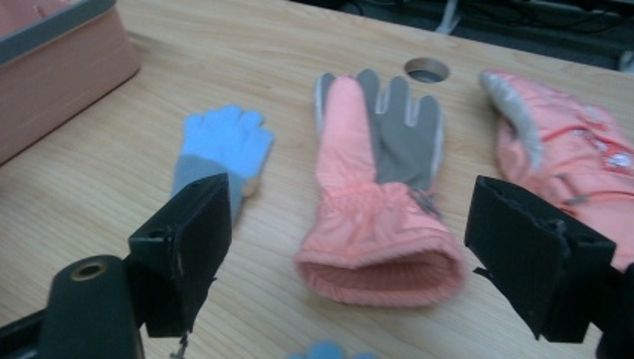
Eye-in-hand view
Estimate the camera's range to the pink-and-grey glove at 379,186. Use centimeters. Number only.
21.5
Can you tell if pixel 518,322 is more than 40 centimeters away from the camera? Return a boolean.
false
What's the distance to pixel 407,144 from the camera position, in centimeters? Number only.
24.6
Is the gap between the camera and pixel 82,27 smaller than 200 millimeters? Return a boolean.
false
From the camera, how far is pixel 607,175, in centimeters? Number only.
20.4
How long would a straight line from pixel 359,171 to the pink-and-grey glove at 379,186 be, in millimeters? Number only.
17
